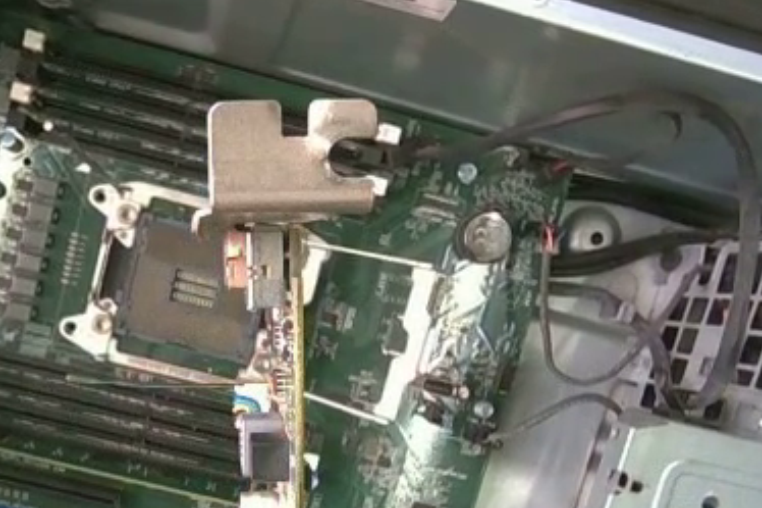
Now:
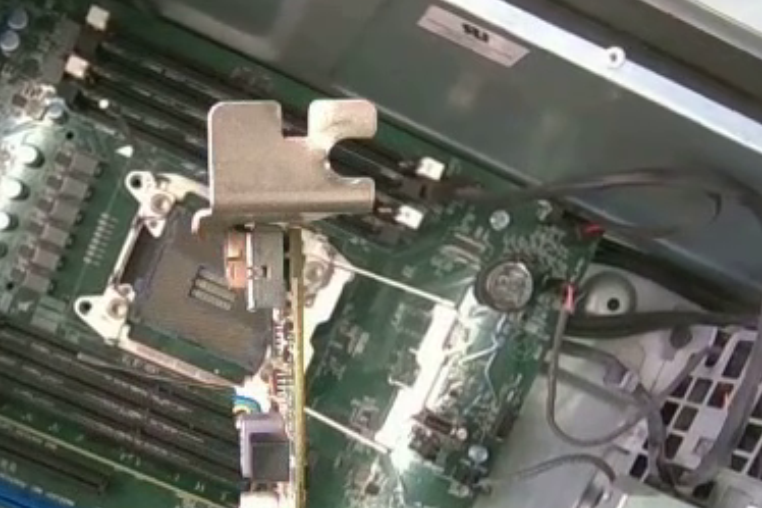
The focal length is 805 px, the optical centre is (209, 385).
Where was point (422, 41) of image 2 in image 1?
[354, 10]
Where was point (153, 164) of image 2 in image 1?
[113, 175]
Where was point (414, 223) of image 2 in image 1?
[381, 190]
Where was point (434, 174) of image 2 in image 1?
[393, 138]
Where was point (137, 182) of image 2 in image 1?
[101, 196]
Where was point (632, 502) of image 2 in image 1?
[641, 435]
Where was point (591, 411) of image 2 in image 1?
[591, 348]
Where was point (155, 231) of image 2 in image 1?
[127, 242]
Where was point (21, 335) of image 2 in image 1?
[12, 366]
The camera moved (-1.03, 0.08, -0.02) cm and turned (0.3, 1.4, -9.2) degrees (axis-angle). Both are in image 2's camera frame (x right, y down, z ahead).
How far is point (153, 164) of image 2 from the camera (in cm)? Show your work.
Same point in image 1: (113, 175)
Lens distortion: small
Corrected for the turn = (113, 175) rotated by (-0.3, -1.4, 9.2) degrees = (128, 165)
Parallax in x = 128 − 153 = -25 px
Pixels from centre = 128 − 209 = -81 px
Depth = (focal length × move right − pixels from centre × move ahead) / parallax = (805 × (-1.03) − (-81) × (-0.02)) / (-25) = (-829.15 − 1.62) / (-25) = -830.77 / (-25) = 33.2 cm
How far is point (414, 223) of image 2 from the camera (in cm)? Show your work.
Same point in image 1: (381, 190)
Lens distortion: small
Corrected for the turn = (381, 190) rotated by (-0.3, -1.4, 9.2) degrees = (389, 224)
Parallax in x = 389 − 414 = -25 px
Pixels from centre = 389 − 209 = 180 px
Depth = (focal length × move right − pixels from centre × move ahead) / parallax = (805 × (-1.03) − 180 × (-0.02)) / (-25) = (-829.15 − (-3.6)) / (-25) = -825.55 / (-25) = 33.0 cm
